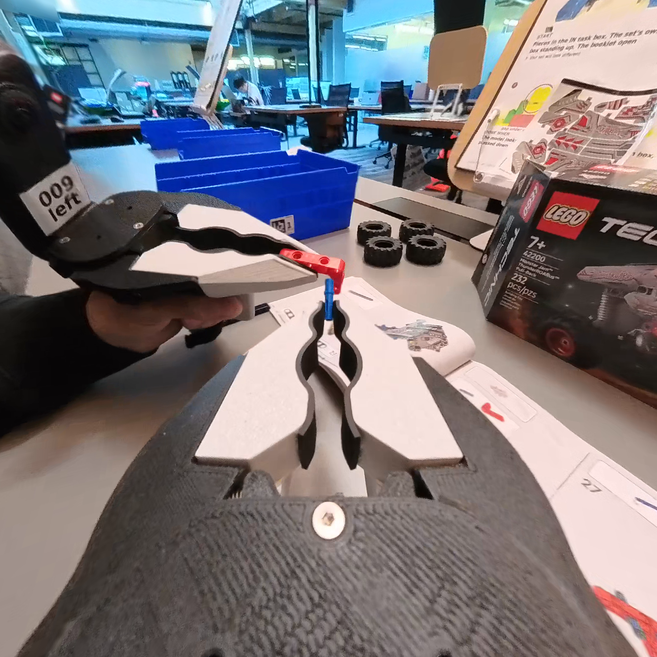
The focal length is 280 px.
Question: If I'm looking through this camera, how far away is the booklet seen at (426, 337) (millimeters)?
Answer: 241 millimeters

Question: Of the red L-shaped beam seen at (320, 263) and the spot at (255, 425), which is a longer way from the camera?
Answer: the red L-shaped beam seen at (320, 263)

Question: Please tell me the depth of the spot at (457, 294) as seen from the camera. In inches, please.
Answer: 13.4 inches

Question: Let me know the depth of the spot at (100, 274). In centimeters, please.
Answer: 15.2 centimeters

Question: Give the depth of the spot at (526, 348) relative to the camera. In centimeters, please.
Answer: 26.7 centimeters

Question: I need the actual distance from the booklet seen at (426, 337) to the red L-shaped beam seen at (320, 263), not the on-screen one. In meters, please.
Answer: 0.133 meters

